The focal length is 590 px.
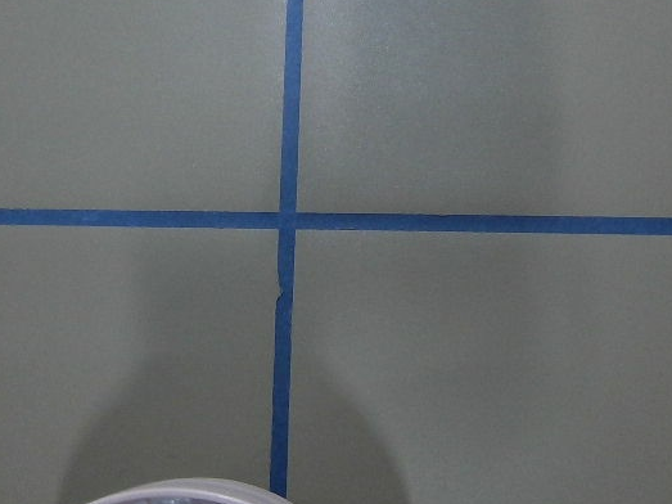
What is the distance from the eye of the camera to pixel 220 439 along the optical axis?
13.75 inches

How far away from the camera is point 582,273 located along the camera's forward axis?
338 mm

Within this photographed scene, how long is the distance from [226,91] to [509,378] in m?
0.24

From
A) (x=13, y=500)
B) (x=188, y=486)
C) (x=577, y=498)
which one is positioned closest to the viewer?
(x=188, y=486)

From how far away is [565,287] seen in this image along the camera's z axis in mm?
339

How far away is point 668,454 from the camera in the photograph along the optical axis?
33.2cm

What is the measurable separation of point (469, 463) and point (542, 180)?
0.545ft

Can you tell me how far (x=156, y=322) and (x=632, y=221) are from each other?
0.28 m

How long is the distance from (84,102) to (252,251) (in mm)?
140

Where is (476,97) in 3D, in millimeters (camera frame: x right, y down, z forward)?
(82, -91, 346)

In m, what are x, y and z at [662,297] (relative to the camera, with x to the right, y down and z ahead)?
(0.184, 0.026, 0.335)

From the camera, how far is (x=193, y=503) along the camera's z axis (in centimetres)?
29.0

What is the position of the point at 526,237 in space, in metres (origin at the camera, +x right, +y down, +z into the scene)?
(0.109, -0.009, 0.341)

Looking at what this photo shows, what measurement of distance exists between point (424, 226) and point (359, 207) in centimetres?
4.0

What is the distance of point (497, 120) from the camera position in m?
0.34

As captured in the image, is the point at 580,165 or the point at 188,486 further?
the point at 580,165

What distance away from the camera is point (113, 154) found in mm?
361

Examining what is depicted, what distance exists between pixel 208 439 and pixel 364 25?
0.26 meters

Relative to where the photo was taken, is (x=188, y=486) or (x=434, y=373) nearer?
(x=188, y=486)

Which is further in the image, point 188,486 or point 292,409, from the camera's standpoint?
point 292,409

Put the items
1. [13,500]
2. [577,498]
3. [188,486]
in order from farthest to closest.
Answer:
[13,500] > [577,498] > [188,486]

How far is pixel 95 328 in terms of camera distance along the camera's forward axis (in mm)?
358

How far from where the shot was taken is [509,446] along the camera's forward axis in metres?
0.34
